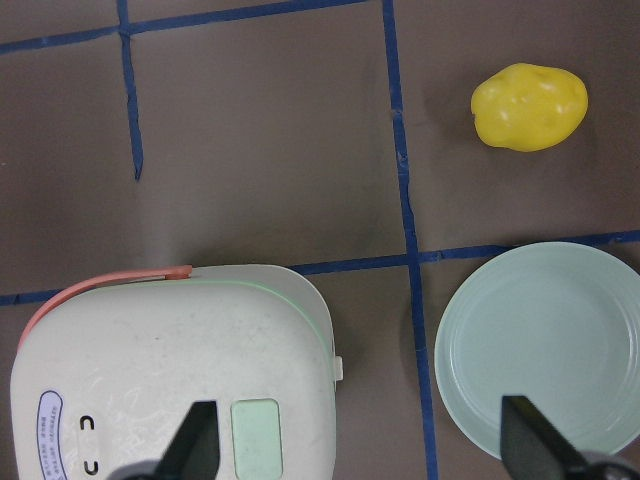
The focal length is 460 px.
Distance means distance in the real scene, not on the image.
> Measure how far the point at (560, 212) and the point at (101, 367) are from each other. Round it. Reply in plain English.
A straight line from the point at (560, 212) to the point at (101, 367) would be 38 centimetres long.
> Work out how far the point at (591, 364) is from the camera's viewpoint. Round it. Reply in plain English.
The image puts the point at (591, 364) at a depth of 40 centimetres.
> What's the depth of the point at (560, 212) in this frame? Round it. Reply in plain English.
The camera sees the point at (560, 212) at a depth of 41 centimetres.
> Which is nearer in depth, the point at (101, 367) or the point at (389, 273)? Reply in plain English.
When the point at (101, 367) and the point at (389, 273) are compared by distance to the camera, the closer is the point at (101, 367).
> What's the as-the-crow-flies distance from the point at (389, 273) to the point at (572, 371)? Round it. Reply in plain English.
A straight line from the point at (389, 273) to the point at (572, 371) would be 18 centimetres long.
> the depth at the point at (503, 196)? Round it. Reply in plain English.
The point at (503, 196) sits 41 centimetres from the camera.
> For the log: distance between the point at (56, 31) and the point at (591, 364)? Round it. Reply in plain English.
Going straight from the point at (56, 31) to the point at (591, 364) covers 58 centimetres.
> What depth would a depth sensor at the camera report for the point at (56, 31)? Round it. Reply in plain English.
The distance from the camera to the point at (56, 31) comes out to 43 centimetres.
